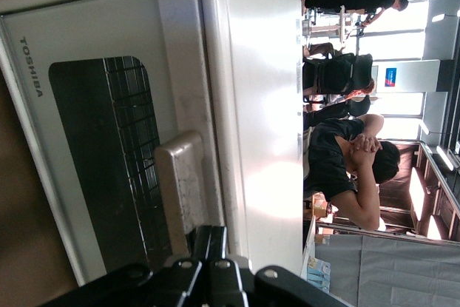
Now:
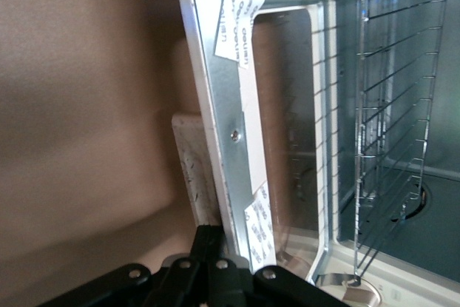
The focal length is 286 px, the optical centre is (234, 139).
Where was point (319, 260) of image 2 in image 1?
out of view
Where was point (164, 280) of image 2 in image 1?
on the gripper
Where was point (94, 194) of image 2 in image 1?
out of view
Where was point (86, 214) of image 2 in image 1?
out of view
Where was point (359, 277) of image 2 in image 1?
out of view
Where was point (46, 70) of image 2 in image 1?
out of view
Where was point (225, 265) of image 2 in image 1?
on the gripper
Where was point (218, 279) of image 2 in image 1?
on the gripper
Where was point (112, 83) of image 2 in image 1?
out of view
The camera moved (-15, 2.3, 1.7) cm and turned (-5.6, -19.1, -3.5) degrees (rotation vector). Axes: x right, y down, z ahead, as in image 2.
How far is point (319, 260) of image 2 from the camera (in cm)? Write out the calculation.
In image 1: out of view, so can't triangulate
Depth by eye ≈ 29.1 cm
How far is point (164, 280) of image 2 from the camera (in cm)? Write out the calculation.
In image 1: it moves with the camera, so can't triangulate
Depth by eye ≈ 9.7 cm
